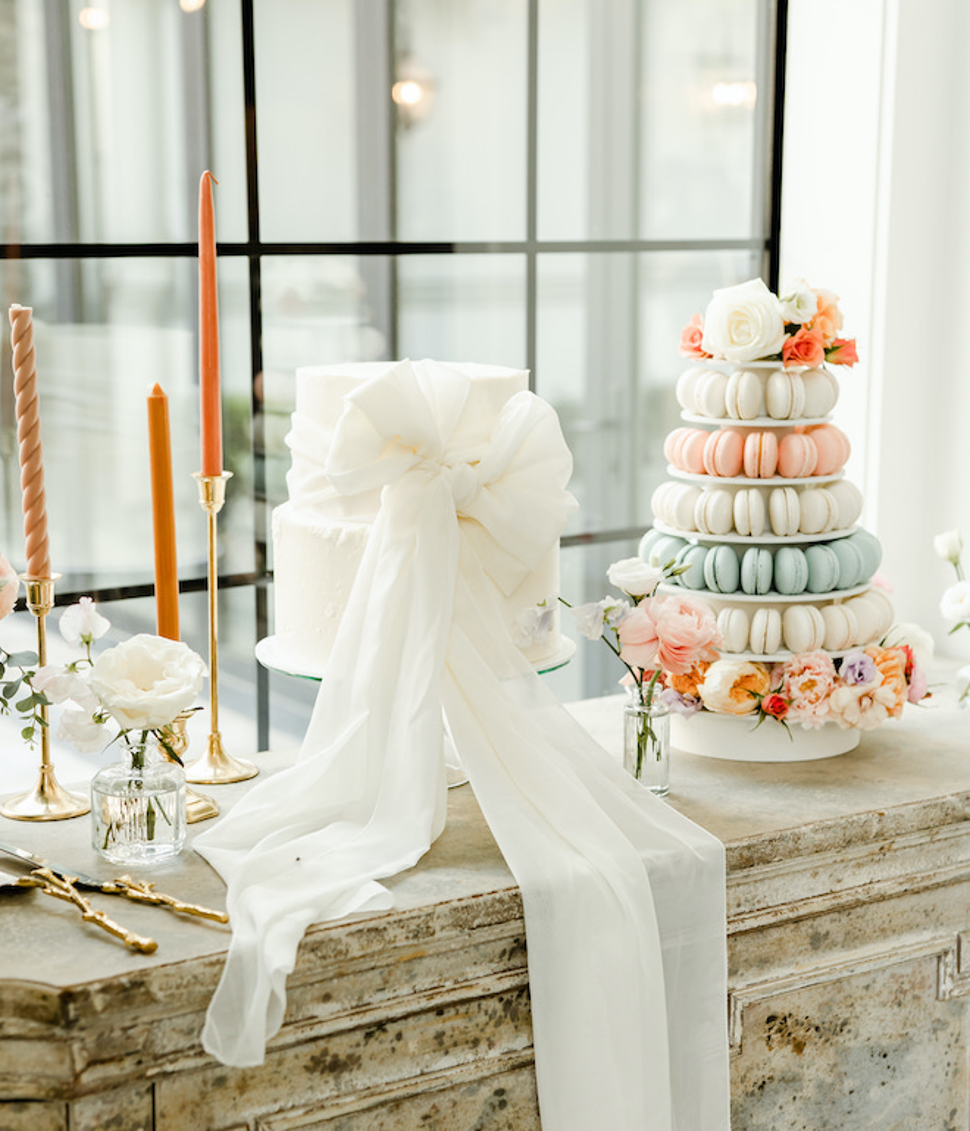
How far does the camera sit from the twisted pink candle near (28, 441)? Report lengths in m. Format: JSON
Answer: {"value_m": 1.74}
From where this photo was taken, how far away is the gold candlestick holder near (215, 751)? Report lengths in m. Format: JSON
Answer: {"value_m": 1.92}
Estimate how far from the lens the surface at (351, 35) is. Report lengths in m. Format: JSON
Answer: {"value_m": 2.16}
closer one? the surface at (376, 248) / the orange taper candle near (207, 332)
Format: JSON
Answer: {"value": "orange taper candle near (207, 332)"}
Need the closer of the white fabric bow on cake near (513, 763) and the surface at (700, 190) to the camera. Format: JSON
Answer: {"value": "white fabric bow on cake near (513, 763)"}
